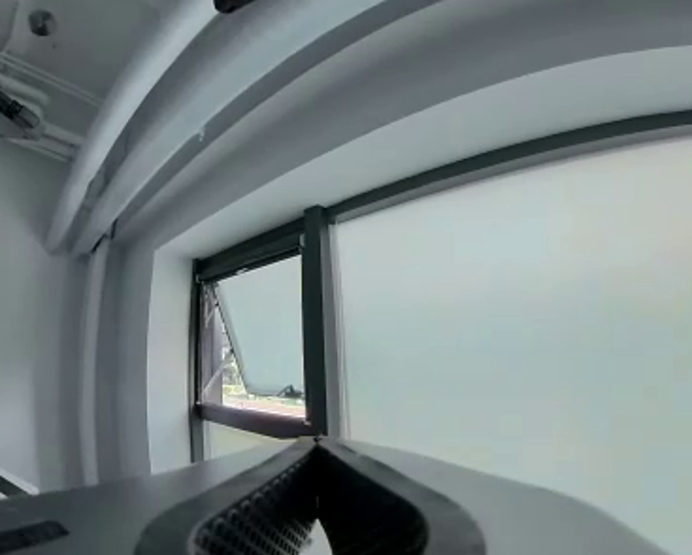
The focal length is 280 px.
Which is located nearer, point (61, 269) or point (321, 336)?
point (321, 336)

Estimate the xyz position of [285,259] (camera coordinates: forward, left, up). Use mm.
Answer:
(1271, 272, 83)

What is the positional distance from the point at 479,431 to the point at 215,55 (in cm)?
134.4

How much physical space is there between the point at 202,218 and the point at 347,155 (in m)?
0.69

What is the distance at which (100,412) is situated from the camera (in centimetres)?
141.9

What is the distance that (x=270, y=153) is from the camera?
0.94 metres

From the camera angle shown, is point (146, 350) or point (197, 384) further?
point (197, 384)

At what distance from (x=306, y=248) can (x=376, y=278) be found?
30.3cm

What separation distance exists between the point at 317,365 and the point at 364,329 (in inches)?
8.44

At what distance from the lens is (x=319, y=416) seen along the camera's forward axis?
0.94 meters

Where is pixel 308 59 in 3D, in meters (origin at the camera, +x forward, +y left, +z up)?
(0.744, 0.099, 0.657)

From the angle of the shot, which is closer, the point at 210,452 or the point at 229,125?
the point at 229,125

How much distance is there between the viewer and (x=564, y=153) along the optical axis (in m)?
0.75

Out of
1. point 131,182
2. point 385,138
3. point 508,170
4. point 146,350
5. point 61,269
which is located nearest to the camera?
point 385,138

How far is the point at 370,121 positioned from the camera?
0.74 metres

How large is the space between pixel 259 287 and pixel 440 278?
35.52 inches

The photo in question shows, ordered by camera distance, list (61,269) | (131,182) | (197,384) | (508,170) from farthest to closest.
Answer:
(61,269), (197,384), (131,182), (508,170)

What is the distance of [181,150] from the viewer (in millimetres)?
1094

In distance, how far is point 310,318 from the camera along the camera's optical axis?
1.04 meters

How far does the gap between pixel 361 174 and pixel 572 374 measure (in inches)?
34.57

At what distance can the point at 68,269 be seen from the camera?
1.61 metres

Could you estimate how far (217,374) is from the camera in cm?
150.2

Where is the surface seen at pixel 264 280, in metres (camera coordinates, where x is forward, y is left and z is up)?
(1.385, 0.404, -0.012)
